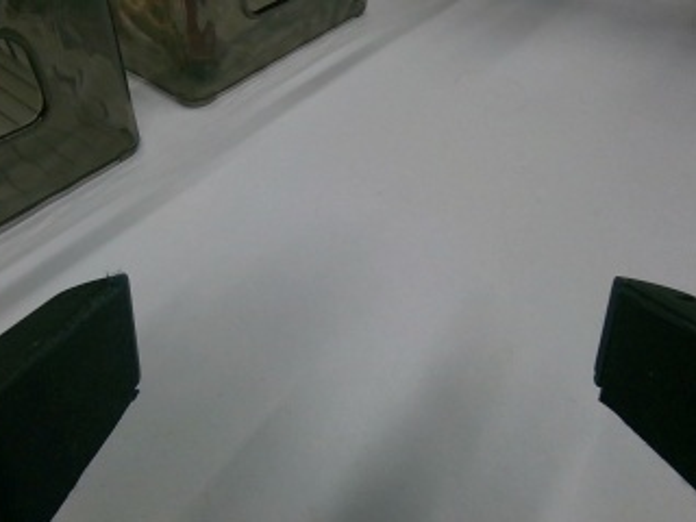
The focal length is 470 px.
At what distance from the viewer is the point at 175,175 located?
192 mm

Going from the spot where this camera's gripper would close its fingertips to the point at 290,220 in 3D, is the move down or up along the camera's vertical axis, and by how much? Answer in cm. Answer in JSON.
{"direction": "up", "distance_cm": 2.3}

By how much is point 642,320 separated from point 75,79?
17.5 centimetres

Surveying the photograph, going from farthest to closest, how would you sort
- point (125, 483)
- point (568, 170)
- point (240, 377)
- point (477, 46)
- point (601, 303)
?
point (477, 46), point (568, 170), point (601, 303), point (240, 377), point (125, 483)

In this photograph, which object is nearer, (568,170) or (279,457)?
(279,457)

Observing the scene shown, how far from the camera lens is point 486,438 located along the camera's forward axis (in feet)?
0.46

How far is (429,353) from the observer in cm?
15.7

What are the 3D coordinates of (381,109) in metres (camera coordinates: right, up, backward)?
(0.017, 0.076, -0.238)

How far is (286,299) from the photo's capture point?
16.2cm

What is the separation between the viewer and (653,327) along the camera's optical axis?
7.9 centimetres

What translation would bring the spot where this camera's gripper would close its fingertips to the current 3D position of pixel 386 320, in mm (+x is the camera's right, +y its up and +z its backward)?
(9, -13, -49)

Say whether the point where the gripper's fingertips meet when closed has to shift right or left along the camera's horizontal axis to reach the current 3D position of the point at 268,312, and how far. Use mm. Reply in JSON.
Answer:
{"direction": "left", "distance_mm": 31}

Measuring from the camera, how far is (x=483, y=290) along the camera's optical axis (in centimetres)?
17.6

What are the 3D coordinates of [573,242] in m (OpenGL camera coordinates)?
(0.092, 0.008, -0.197)

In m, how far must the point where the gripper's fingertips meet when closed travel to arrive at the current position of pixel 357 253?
0.07

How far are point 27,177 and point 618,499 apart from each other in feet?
0.70

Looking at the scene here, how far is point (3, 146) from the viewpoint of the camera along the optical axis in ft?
0.48

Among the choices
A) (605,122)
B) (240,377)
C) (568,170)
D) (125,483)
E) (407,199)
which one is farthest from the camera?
(605,122)

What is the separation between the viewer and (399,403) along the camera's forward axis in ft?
0.47

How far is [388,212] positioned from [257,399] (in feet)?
0.30

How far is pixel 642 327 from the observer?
0.08m

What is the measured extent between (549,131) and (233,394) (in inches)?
7.95

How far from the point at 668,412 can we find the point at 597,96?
24.5cm

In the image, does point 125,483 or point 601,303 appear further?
point 601,303

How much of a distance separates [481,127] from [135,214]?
16.8cm

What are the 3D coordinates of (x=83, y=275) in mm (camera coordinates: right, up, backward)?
(-91, -5, -157)

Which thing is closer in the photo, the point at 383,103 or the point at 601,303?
the point at 601,303
